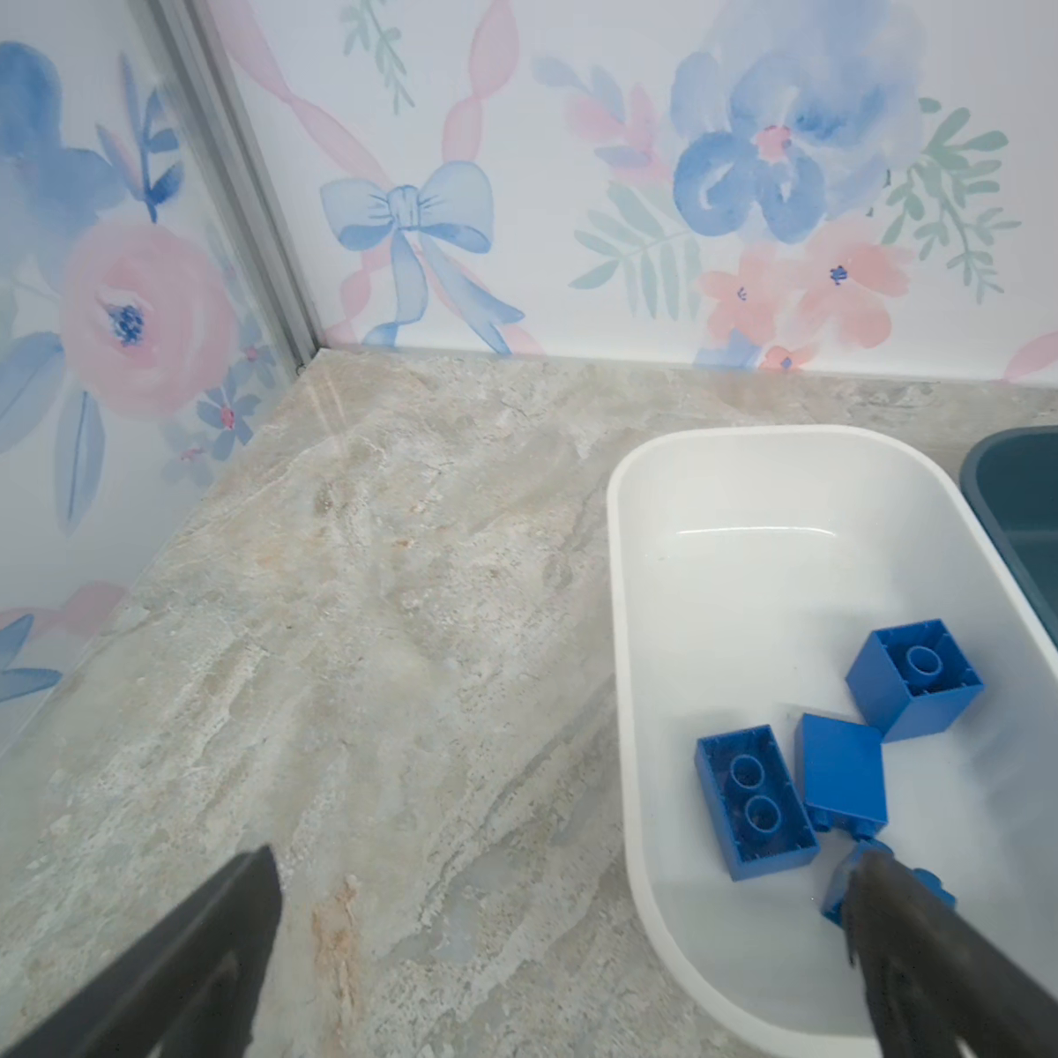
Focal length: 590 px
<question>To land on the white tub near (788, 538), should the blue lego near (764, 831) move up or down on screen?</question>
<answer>up</answer>
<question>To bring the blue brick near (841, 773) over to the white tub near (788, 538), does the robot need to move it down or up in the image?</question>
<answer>up</answer>
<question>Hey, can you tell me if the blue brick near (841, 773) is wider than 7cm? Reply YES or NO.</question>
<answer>NO.</answer>
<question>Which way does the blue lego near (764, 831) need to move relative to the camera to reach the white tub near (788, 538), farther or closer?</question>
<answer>farther</answer>
